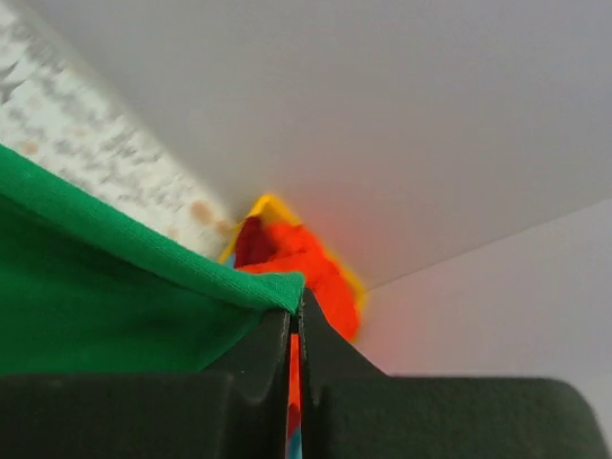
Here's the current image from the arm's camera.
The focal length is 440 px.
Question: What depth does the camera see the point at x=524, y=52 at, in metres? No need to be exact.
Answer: 0.46

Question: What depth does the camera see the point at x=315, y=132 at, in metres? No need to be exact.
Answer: 0.60

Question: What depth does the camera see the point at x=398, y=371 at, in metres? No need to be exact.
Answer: 0.57

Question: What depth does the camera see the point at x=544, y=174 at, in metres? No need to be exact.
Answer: 0.53

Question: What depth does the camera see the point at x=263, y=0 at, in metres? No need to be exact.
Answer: 0.51

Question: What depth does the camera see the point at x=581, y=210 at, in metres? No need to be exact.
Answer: 0.54

